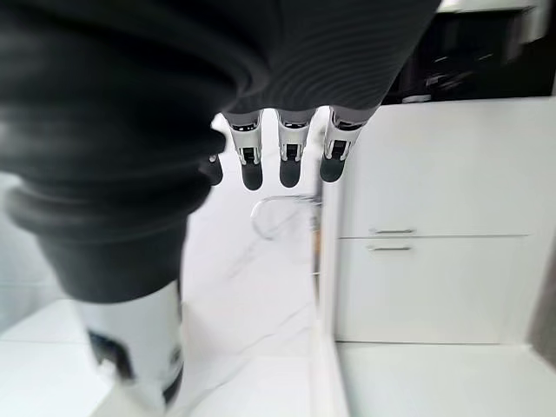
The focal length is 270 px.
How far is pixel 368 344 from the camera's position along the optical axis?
922 millimetres

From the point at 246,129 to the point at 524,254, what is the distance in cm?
106.7

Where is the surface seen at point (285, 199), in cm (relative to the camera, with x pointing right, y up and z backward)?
(10.0, 11.9, -135.2)

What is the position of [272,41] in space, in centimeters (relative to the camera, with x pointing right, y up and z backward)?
(0.2, 4.1, -6.1)

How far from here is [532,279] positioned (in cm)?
84.5

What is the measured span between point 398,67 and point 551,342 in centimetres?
124.4

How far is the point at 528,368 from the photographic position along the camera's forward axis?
2.914 feet

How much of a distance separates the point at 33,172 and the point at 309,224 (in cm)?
134.6

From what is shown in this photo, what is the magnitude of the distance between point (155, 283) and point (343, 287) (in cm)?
89.1

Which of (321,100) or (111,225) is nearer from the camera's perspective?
(111,225)

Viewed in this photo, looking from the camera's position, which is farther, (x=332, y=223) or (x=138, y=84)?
(x=332, y=223)

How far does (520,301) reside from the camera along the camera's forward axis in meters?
0.86

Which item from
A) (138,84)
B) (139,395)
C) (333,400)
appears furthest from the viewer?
(333,400)

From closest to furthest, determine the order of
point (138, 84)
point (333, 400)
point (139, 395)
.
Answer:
point (138, 84)
point (139, 395)
point (333, 400)

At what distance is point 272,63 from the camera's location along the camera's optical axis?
0.221 feet

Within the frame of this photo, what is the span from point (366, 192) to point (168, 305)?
0.83 m

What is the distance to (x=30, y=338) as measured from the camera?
3.378 ft

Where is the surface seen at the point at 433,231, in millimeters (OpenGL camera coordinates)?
(512, -24, -838)

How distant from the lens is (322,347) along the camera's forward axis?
2.919 feet

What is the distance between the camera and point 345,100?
0.288 ft

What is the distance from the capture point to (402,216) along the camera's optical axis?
2.742ft

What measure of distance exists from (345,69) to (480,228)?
98.3 centimetres

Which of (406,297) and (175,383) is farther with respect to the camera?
(406,297)
